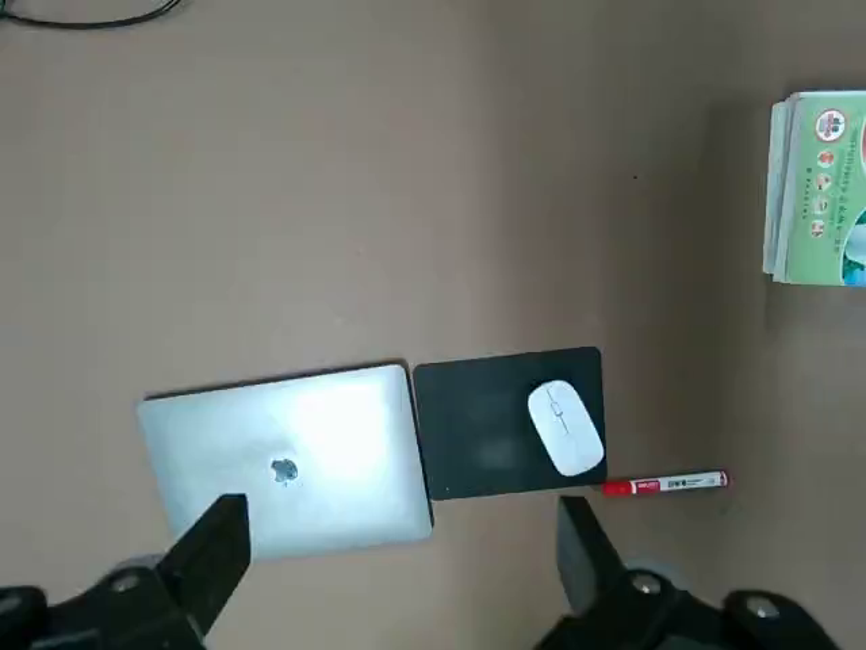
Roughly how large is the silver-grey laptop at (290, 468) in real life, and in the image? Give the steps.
Physical size ≈ 30.4 cm
Opposite edges: (158, 487), (418, 450)
Apparent size = √((418 − 158)² + (487 − 450)²) = 263 px
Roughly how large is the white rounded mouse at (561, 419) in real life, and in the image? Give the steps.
Physical size ≈ 11.0 cm
Opposite edges: (544, 383), (585, 470)
Apparent size = √((585 − 544)² + (470 − 383)²) = 96 px
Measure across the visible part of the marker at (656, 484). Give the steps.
Physical size ≈ 14.4 cm
Opposite edges: (602, 490), (727, 478)
Apparent size = √((727 − 602)² + (490 − 478)²) = 126 px
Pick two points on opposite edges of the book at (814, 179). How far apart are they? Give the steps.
Physical size ≈ 18.2 cm
Opposite edges: (814, 92), (814, 283)
Apparent size = 283 − 92 = 191 px
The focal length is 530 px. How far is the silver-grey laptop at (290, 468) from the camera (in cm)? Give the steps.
Distance = focal length × physical size / apparent size = 530 × 30.4 / 263 = 61.3 cm
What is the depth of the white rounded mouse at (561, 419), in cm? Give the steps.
Distance = focal length × physical size / apparent size = 530 × 11.0 / 96 = 60.7 cm
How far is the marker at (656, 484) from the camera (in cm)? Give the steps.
Distance = focal length × physical size / apparent size = 530 × 14.4 / 126 = 60.6 cm
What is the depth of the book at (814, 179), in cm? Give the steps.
Distance = focal length × physical size / apparent size = 530 × 18.2 / 191 = 50.5 cm
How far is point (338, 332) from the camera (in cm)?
57.5
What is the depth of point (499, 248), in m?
0.558
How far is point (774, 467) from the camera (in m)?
0.600
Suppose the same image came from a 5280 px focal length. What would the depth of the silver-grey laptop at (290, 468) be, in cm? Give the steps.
Distance = focal length × physical size / apparent size = 5280 × 30.4 / 263 = 610.3 cm
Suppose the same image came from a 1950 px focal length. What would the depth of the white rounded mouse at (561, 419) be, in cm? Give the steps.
Distance = focal length × physical size / apparent size = 1950 × 11.0 / 96 = 223.4 cm
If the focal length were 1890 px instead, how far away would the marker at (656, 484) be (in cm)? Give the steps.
Distance = focal length × physical size / apparent size = 1890 × 14.4 / 126 = 216.0 cm
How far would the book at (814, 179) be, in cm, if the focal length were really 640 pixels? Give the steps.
Distance = focal length × physical size / apparent size = 640 × 18.2 / 191 = 61.0 cm
